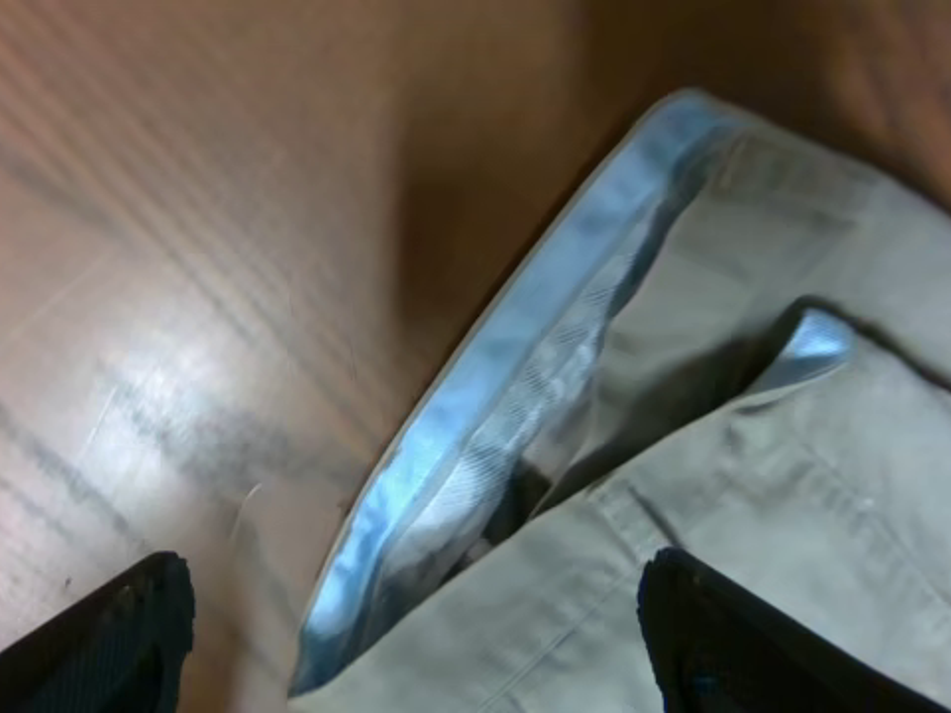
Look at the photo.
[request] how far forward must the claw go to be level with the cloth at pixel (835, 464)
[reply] 4 in
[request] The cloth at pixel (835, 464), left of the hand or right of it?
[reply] Right
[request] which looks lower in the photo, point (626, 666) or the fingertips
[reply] Point (626, 666)
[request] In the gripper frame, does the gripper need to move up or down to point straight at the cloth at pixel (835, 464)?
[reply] Down
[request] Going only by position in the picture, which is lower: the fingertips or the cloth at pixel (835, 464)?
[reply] The fingertips
